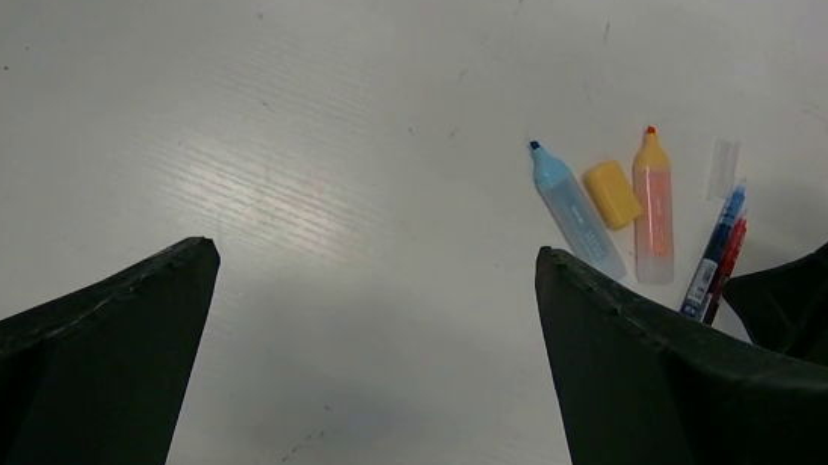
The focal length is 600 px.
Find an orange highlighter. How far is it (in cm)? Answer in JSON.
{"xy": [653, 165], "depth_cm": 38.7}
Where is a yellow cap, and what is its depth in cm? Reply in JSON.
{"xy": [609, 187], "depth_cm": 37.5}
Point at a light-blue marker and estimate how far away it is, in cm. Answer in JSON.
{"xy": [574, 215], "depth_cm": 37.2}
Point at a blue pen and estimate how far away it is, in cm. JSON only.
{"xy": [726, 221], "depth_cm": 40.0}
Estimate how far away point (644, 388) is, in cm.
8.4
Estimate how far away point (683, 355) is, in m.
0.077
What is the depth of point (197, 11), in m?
0.360
